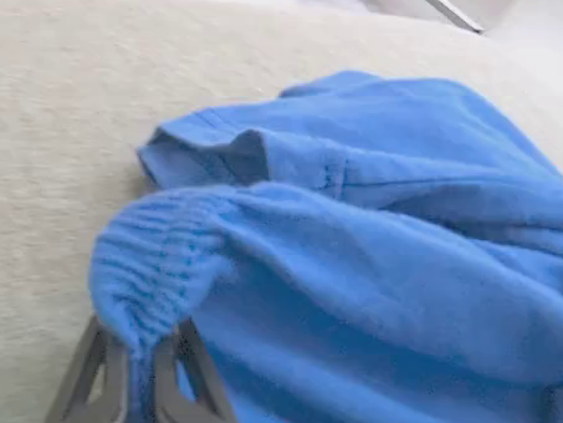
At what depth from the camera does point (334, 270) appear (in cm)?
13.9

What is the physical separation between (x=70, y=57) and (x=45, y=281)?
123 millimetres

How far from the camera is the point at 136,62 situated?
0.265 meters

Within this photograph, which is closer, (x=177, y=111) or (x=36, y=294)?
(x=36, y=294)

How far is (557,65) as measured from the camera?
1974 millimetres

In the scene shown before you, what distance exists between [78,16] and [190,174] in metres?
0.133

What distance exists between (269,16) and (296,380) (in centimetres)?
28.6

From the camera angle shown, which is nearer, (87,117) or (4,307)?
(4,307)

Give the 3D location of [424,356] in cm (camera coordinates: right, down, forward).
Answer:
(3.2, 3.4, 15.2)

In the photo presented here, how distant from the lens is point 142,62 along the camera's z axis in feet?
0.878

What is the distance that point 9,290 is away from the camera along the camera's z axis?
0.487 feet

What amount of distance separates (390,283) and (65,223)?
3.71 inches

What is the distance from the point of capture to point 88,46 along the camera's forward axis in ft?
0.845

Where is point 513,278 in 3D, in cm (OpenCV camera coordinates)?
(5.0, 1.5, 15.1)

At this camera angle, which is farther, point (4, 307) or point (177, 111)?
point (177, 111)

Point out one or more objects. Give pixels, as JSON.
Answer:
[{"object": "elastic blue band", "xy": [158, 269]}]

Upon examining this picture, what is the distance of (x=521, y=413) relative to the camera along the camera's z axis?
6.45 inches

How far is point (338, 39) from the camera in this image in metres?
0.403
